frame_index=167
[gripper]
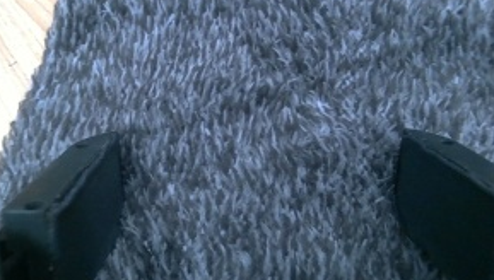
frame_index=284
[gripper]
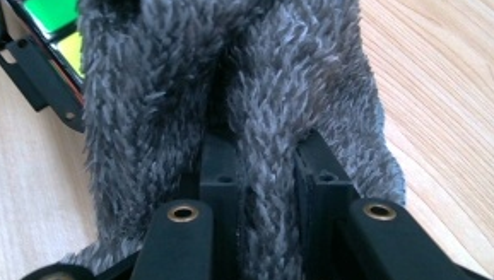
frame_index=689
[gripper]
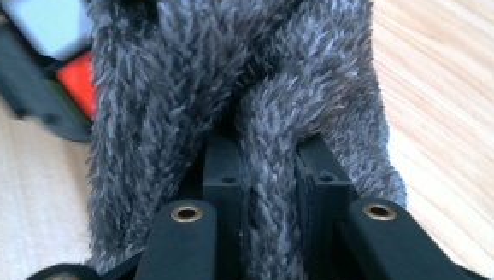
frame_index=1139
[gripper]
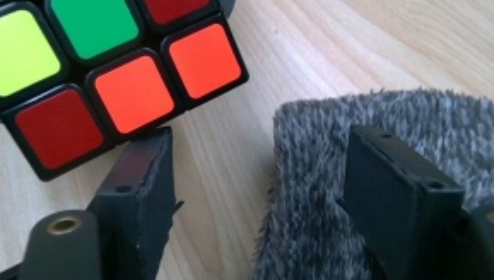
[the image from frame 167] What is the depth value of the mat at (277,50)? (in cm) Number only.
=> 10.9
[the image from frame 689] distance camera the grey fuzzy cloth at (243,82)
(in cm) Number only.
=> 8.8
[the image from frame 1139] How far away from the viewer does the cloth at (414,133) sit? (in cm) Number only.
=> 12.9
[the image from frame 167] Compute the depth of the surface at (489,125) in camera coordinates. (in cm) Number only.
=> 10.2
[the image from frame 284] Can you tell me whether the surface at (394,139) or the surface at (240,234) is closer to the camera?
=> surface at (240,234)
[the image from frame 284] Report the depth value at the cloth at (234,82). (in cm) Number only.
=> 8.7
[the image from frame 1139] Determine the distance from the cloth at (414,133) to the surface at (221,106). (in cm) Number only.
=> 7.8
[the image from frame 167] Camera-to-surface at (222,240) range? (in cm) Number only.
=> 8.8
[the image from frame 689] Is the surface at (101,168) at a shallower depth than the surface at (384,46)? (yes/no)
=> Yes.
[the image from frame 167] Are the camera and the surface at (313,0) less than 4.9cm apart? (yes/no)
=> No.
